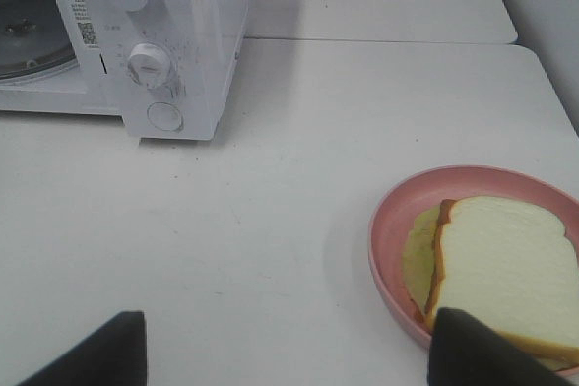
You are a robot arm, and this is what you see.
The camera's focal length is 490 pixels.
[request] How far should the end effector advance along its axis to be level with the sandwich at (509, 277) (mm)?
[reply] 222 millimeters
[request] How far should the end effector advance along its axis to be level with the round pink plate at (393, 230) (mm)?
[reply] 307 millimeters
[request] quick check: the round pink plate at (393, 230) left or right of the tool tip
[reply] Right
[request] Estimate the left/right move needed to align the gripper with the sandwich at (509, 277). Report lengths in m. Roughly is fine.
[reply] Right 0.17 meters
